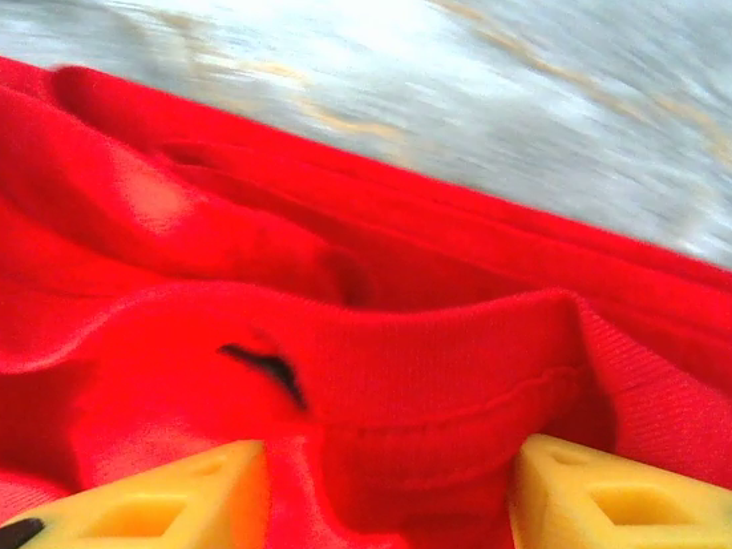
- lens-to-spot at (651, 501) distance: 70 millimeters
- the spot at (125, 406) z distance from camera: 114 millimeters
- the spot at (76, 229) depth estimate: 114 millimeters
- the spot at (211, 270) depth value: 105 millimeters
- the spot at (502, 212) distance to camera: 101 millimeters
- depth at the spot at (223, 29): 113 millimeters
